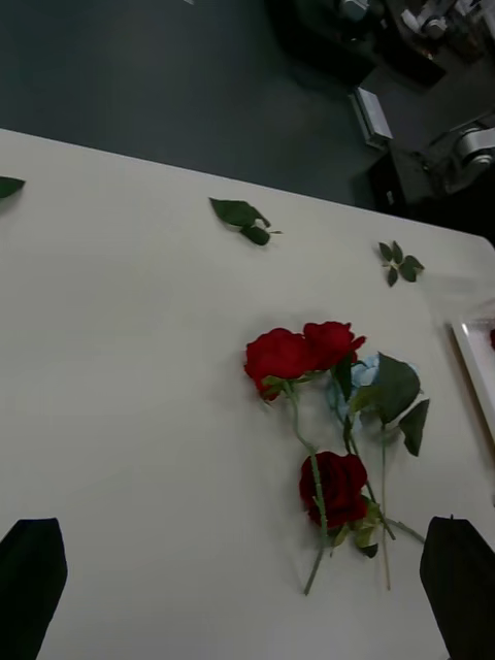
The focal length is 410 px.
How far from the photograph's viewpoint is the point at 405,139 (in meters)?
2.88

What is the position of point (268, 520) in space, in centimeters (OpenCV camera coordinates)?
(2.7, 21.9, 46.3)

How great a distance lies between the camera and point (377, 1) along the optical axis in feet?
8.76

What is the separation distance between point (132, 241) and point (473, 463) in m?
0.69

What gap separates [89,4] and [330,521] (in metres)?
2.15

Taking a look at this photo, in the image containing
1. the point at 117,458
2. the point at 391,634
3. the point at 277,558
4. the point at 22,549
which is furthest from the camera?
the point at 391,634

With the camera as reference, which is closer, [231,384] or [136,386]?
[136,386]

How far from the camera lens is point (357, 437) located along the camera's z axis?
58.6cm

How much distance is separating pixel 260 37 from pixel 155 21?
0.72 m

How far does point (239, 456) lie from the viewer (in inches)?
18.58

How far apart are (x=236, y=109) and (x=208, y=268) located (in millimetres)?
1752

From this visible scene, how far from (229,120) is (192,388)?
1806 millimetres

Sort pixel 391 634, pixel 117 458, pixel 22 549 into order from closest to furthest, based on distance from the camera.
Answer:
pixel 22 549 < pixel 117 458 < pixel 391 634

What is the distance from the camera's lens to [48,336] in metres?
0.40

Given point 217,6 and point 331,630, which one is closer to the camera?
point 331,630

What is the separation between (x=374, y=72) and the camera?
3.00 m

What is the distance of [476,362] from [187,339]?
59.6 centimetres

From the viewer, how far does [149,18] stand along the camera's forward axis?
187.0cm

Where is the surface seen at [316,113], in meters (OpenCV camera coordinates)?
(0.416, -1.275, 2.364)

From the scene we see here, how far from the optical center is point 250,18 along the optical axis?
2.35 metres

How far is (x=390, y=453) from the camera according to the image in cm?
61.2

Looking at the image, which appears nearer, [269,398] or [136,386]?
[136,386]

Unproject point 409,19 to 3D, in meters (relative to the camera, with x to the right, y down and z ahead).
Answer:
(1.337, -2.532, 3.248)
